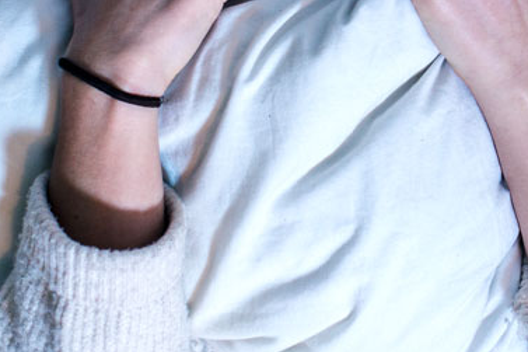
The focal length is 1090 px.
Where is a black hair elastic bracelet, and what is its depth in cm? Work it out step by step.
Location: (107, 86)
Endpoints: (59, 63), (157, 107)
Size in pixels = sqrt((157 - 59)**2 + (107 - 63)**2) = 107 px
True size ~ 6.0 cm
Depth = focal length * true size / size in pixels = 1090 * 6.0 / 107 = 61.1 cm
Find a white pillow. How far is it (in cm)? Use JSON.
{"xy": [278, 79], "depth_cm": 60.1}
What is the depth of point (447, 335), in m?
0.62
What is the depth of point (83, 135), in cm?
61.3
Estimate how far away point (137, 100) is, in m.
0.60
